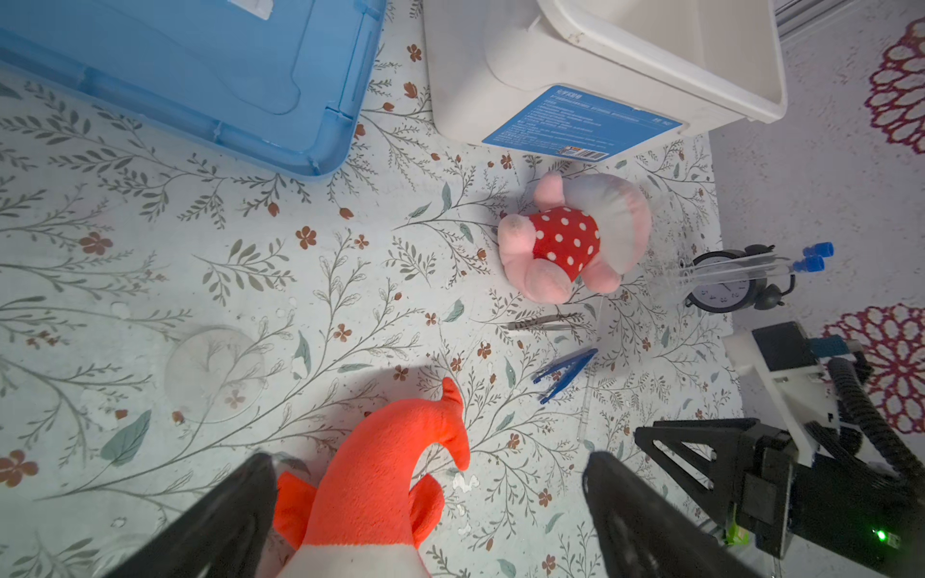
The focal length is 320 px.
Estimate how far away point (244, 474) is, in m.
0.08
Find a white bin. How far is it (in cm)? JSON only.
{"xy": [576, 79], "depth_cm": 23.9}
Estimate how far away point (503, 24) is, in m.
0.21
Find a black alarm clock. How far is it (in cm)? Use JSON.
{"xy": [724, 297], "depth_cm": 47.2}
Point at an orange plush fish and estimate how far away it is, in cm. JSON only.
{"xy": [358, 524], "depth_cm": 20.1}
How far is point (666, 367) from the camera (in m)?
0.48
